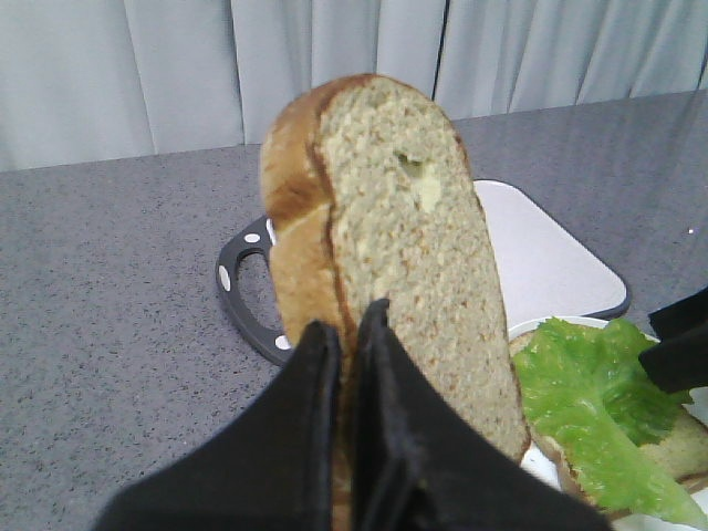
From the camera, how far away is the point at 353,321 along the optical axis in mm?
114

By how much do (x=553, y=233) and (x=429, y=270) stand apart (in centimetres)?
46.9

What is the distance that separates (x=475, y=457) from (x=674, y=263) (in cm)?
56.9

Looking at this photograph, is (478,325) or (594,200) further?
(594,200)

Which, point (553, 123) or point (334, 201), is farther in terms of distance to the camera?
point (553, 123)

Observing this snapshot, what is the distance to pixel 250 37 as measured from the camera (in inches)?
25.67

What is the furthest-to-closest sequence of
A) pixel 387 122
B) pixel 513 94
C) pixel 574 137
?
pixel 513 94
pixel 574 137
pixel 387 122

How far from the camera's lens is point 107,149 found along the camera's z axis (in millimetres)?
682

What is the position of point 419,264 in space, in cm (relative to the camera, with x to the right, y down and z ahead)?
(1.7, 0.6, 13.9)

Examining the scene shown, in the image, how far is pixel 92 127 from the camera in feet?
2.171

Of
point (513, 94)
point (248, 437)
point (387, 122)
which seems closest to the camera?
point (248, 437)

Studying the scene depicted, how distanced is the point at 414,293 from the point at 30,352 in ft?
1.319

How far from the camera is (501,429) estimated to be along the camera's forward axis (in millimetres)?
172

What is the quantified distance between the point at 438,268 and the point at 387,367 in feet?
0.196

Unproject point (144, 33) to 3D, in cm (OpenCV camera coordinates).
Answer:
(-23.6, -23.3, 61.4)

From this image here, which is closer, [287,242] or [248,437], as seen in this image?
[248,437]

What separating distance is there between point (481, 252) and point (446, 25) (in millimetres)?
654

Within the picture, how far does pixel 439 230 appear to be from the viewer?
0.491ft

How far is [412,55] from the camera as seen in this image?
2.449 feet

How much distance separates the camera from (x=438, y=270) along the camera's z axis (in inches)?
5.76

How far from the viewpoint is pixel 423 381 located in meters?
0.089

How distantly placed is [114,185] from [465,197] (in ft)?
1.873

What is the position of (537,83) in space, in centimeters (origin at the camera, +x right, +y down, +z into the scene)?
(28.4, -24.5, 85.0)
